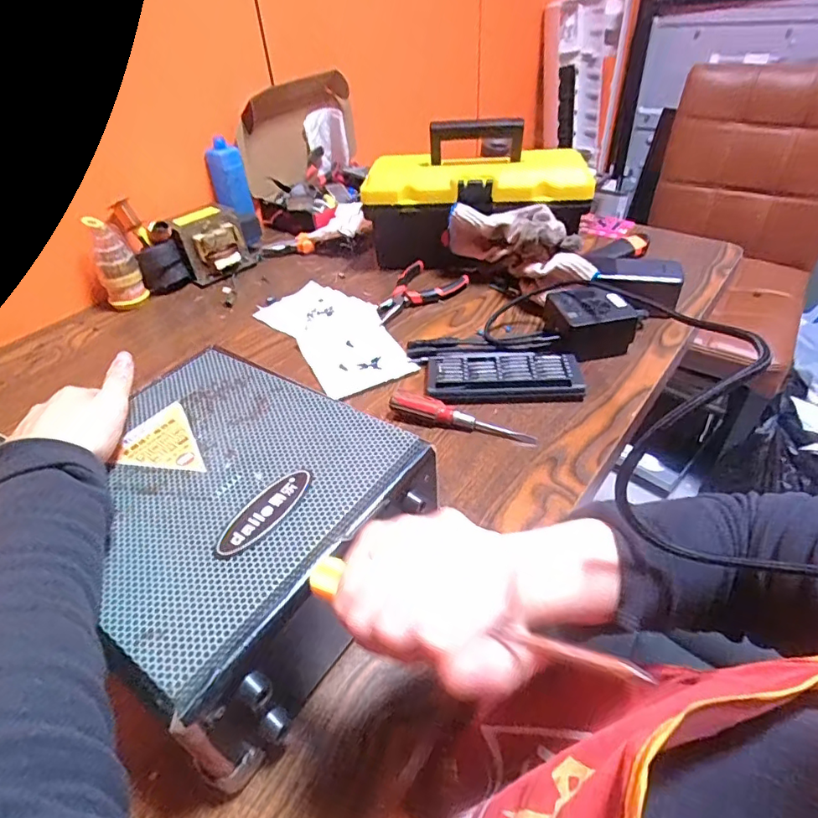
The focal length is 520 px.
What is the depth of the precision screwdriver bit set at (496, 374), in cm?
55.1
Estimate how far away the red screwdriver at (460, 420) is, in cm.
50.2
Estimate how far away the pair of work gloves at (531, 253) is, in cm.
65.6
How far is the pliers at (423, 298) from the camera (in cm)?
69.9
